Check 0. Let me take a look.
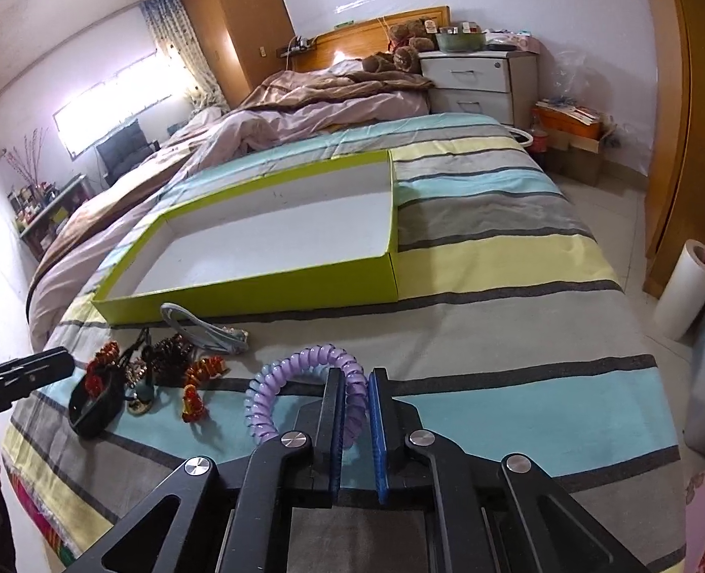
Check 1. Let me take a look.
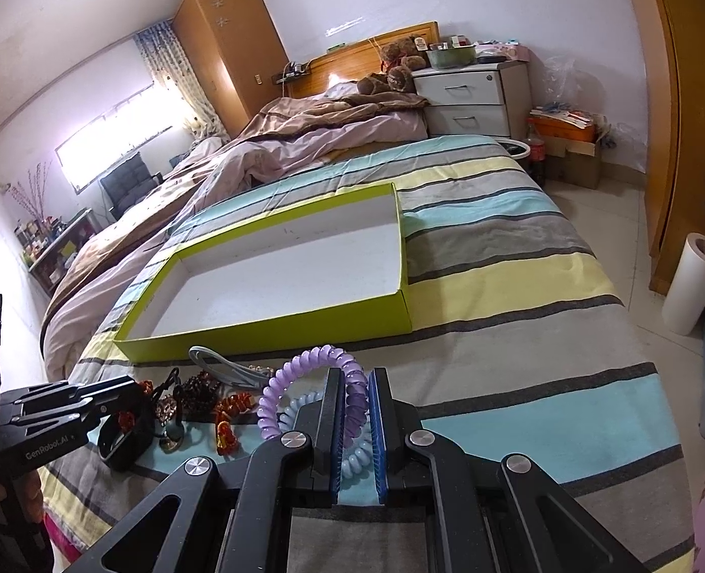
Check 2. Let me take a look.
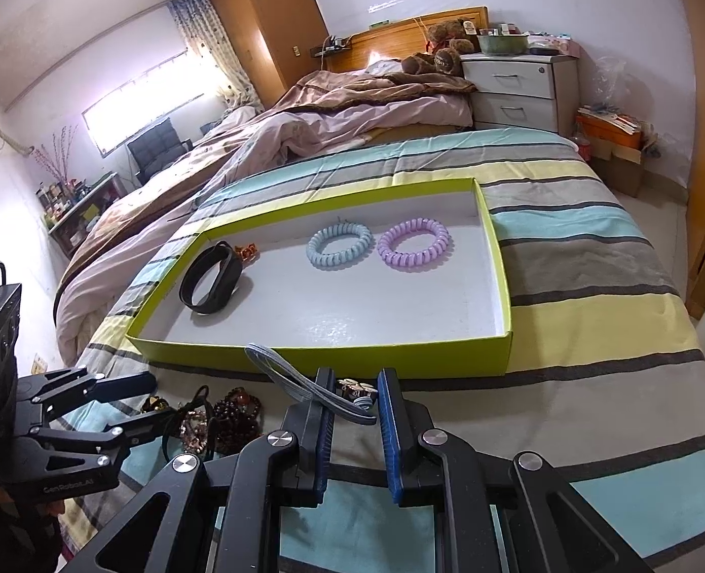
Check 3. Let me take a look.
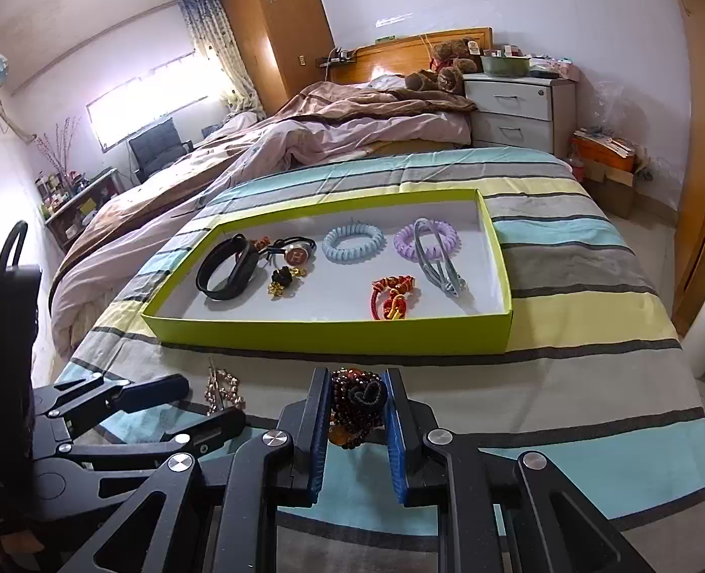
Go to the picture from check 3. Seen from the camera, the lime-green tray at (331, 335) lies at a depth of 17.6 cm.
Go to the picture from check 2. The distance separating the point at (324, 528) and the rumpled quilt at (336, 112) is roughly 114.6 cm.
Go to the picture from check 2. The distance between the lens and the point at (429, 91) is 103.5 cm.
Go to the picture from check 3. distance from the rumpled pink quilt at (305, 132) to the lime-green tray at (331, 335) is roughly 88.7 cm
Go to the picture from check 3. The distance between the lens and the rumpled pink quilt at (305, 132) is 88.8 cm.
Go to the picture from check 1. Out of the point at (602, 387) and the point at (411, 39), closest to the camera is the point at (602, 387).
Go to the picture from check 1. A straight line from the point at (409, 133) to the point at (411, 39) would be 64.6 cm long.
